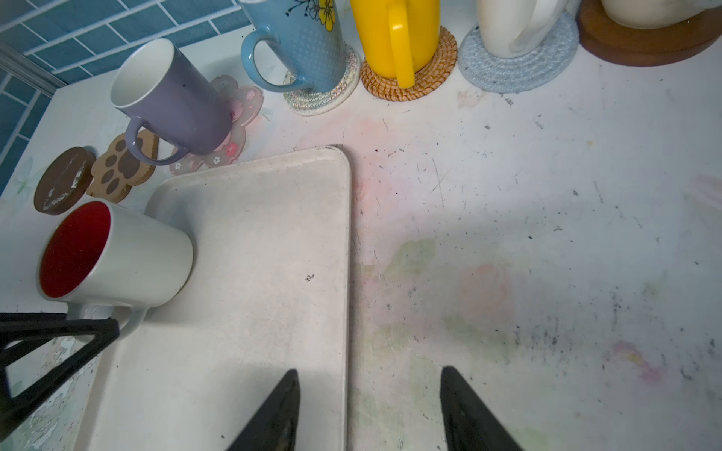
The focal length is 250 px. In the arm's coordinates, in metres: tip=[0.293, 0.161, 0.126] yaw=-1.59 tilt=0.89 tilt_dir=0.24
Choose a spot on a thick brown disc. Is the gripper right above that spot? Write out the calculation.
Thick brown disc: at (640, 51)
Spot straight below the gripper: (409, 361)
Offset right in the picture ≈ 0.209 m
Offset up in the picture ≈ 0.224 m
Picture right, in the arm's axes = (cos(yaw), sin(yaw)) = (cos(-1.59), sin(-1.59)) = (-0.019, -1.000)
Picture up, in the arm's axes = (-sin(yaw), cos(yaw)) = (1.000, -0.019)
Move = offset right × picture right + offset up × picture up = 0.209 × (-0.019, -1.000) + 0.224 × (1.000, -0.019) = (0.220, -0.213) m
Target = tip + move = (0.293, 0.161) + (0.220, -0.213) = (0.513, -0.052) m
Length of the move = √(0.220² + (-0.213)²) = 0.306 m
Lined up (within 0.02 m)? 0.306 ≥ 0.02, so no
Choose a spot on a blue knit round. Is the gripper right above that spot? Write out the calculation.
Blue knit round: at (519, 66)
Spot straight below the gripper: (409, 361)
Offset right in the picture ≈ 0.122 m
Offset up in the picture ≈ 0.243 m
Picture right, in the arm's axes = (cos(yaw), sin(yaw)) = (cos(-1.59), sin(-1.59)) = (-0.019, -1.000)
Picture up, in the arm's axes = (-sin(yaw), cos(yaw)) = (1.000, -0.019)
Move = offset right × picture right + offset up × picture up = 0.122 × (-0.019, -1.000) + 0.243 × (1.000, -0.019) = (0.241, -0.127) m
Target = tip + move = (0.293, 0.161) + (0.241, -0.127) = (0.534, 0.034) m
Length of the move = √(0.241² + (-0.127)²) = 0.272 m
Lined up (within 0.02 m)? 0.272 ≥ 0.02, so no
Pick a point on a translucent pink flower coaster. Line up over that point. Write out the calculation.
Translucent pink flower coaster: at (228, 150)
Spot straight below the gripper: (409, 361)
Offset right in the picture ≈ -0.215 m
Offset up in the picture ≈ 0.229 m
Picture right, in the arm's axes = (cos(yaw), sin(yaw)) = (cos(-1.59), sin(-1.59)) = (-0.019, -1.000)
Picture up, in the arm's axes = (-sin(yaw), cos(yaw)) = (1.000, -0.019)
Move = offset right × picture right + offset up × picture up = -0.215 × (-0.019, -1.000) + 0.229 × (1.000, -0.019) = (0.233, 0.211) m
Target = tip + move = (0.293, 0.161) + (0.233, 0.211) = (0.526, 0.372) m
Length of the move = √(0.233² + 0.211²) = 0.314 m
Lined up already (within 0.02 m)? 0.314 ≥ 0.02, so no
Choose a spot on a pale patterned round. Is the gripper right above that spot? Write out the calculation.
Pale patterned round: at (324, 98)
Spot straight below the gripper: (409, 361)
Offset right in the picture ≈ -0.081 m
Offset up in the picture ≈ 0.267 m
Picture right, in the arm's axes = (cos(yaw), sin(yaw)) = (cos(-1.59), sin(-1.59)) = (-0.019, -1.000)
Picture up, in the arm's axes = (-sin(yaw), cos(yaw)) = (1.000, -0.019)
Move = offset right × picture right + offset up × picture up = -0.081 × (-0.019, -1.000) + 0.267 × (1.000, -0.019) = (0.269, 0.076) m
Target = tip + move = (0.293, 0.161) + (0.269, 0.076) = (0.562, 0.237) m
Length of the move = √(0.269² + 0.076²) = 0.280 m
Lined up (within 0.02 m)? 0.280 ≥ 0.02, so no
